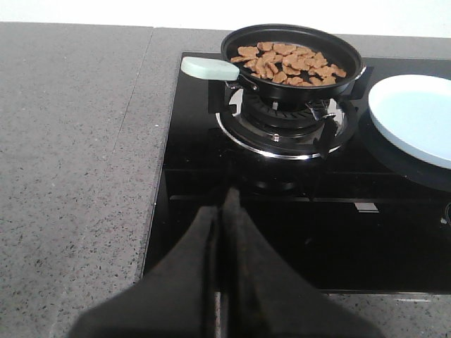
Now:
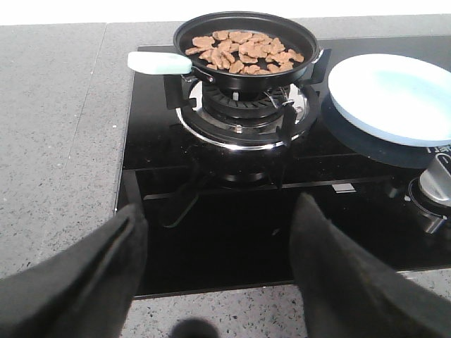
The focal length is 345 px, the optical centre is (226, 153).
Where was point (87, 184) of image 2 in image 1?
[129, 177]
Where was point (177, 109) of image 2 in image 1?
[217, 114]
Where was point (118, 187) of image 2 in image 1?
[158, 183]
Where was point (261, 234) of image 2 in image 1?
[293, 241]
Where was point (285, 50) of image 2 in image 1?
[328, 64]
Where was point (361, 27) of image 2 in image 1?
[403, 48]
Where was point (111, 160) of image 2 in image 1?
[152, 157]
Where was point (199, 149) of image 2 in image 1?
[236, 154]
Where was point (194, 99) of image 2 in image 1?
[235, 105]
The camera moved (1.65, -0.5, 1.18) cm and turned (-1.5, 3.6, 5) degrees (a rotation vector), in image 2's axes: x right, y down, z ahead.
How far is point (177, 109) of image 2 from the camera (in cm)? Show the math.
In image 1: (217, 114)
Lens distortion: small
With the camera's turn undone = (217, 114) rotated by (1.5, -3.6, -5) degrees = (191, 107)
Disparity in x = 191 − 177 = 14 px
Pixels from centre = 191 − 226 = -35 px
Depth = (focal length × move right − pixels from centre × move ahead) / disparity = (345 × 1.65 − (-35) × 1.18) / 14 = (569.25 − (-41.3)) / 14 = 610.55 / 14 = 43.6 cm
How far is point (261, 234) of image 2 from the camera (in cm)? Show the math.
In image 1: (293, 241)
Lens distortion: small
With the camera's turn undone = (293, 241) rotated by (1.5, -3.6, -5) degrees = (277, 225)
Disparity in x = 277 − 261 = 16 px
Pixels from centre = 277 − 226 = 51 px
Depth = (focal length × move right − pixels from centre × move ahead) / disparity = (345 × 1.65 − 51 × 1.18) / 16 = (569.25 − 60.18) / 16 = 509.07 / 16 = 31.8 cm
